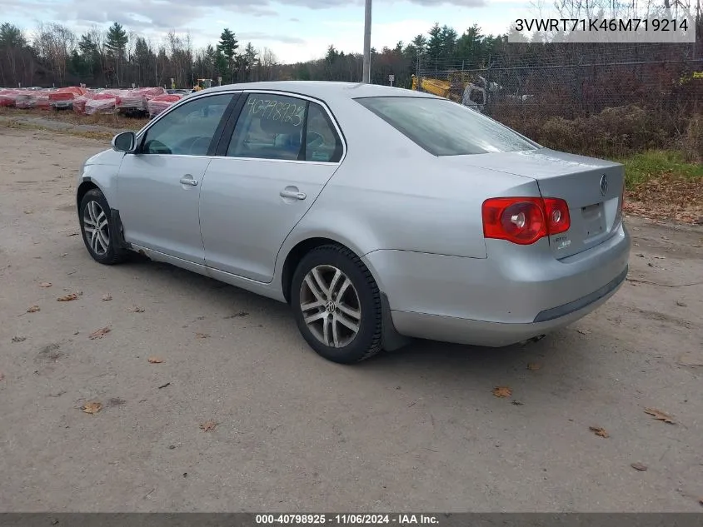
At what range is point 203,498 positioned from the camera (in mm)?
2580

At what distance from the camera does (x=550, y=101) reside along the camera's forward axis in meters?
14.7

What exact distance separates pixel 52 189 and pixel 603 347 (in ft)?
29.1

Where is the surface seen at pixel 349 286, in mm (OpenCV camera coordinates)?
(-12, 137, 3627)

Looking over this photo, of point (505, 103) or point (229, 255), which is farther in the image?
point (505, 103)

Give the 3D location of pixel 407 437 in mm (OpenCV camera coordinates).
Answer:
(277, 857, 3037)

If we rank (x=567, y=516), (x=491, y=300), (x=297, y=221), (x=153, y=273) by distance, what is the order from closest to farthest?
(x=567, y=516)
(x=491, y=300)
(x=297, y=221)
(x=153, y=273)

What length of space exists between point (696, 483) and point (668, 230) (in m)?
5.74

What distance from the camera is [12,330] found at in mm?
4276

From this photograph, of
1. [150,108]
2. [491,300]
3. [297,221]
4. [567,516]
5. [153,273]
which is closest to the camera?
[567,516]

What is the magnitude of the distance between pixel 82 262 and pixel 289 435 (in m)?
3.76

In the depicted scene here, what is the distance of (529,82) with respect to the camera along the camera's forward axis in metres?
15.2

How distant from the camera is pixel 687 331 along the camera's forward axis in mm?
4369

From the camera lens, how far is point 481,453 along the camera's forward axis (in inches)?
115

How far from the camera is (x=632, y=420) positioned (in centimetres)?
322

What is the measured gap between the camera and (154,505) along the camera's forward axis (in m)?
2.53

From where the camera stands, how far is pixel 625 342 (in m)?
4.18

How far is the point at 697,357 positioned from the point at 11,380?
421 centimetres

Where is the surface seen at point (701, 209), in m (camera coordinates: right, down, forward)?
(4.82, -0.74, 8.49)

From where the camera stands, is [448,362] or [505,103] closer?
[448,362]

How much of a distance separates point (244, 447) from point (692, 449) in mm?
2146

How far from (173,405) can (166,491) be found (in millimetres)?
747

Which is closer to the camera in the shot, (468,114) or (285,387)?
(285,387)
